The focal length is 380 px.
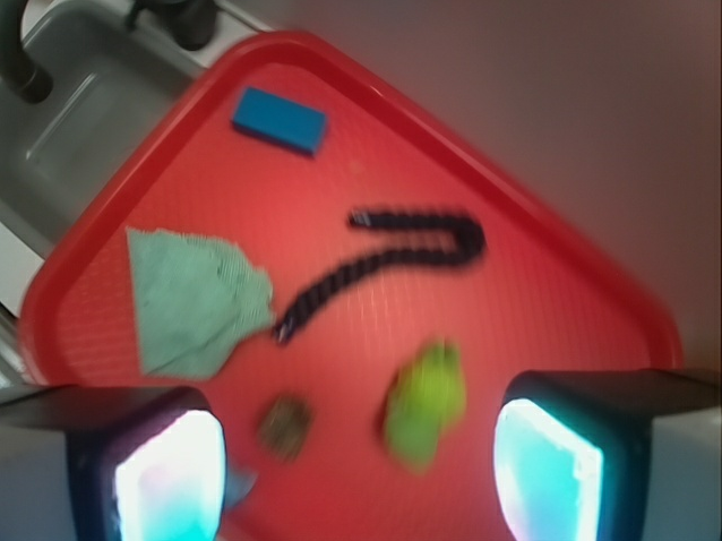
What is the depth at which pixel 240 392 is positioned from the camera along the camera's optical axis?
9.38 inches

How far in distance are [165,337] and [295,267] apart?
9.5 cm

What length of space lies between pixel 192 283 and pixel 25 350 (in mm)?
118

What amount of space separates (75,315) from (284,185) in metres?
0.166

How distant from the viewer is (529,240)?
27.9cm

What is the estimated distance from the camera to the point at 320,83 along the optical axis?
0.276 m

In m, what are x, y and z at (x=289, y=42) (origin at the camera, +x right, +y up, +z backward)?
(-0.052, 0.167, -0.265)

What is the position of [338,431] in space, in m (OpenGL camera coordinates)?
(-0.014, -0.107, -0.244)

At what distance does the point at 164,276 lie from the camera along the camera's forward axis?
0.234 meters

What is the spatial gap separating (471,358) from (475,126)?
0.163m

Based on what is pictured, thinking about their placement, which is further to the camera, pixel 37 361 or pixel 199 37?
pixel 199 37

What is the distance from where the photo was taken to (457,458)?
254 millimetres

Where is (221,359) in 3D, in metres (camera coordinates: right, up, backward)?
(-0.090, -0.057, -0.234)

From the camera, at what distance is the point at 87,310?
232 mm

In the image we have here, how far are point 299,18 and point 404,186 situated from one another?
14.7 centimetres

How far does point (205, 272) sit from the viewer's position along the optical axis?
23.7cm

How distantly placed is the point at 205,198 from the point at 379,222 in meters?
0.122

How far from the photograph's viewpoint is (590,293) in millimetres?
281

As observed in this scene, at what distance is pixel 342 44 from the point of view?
268 mm
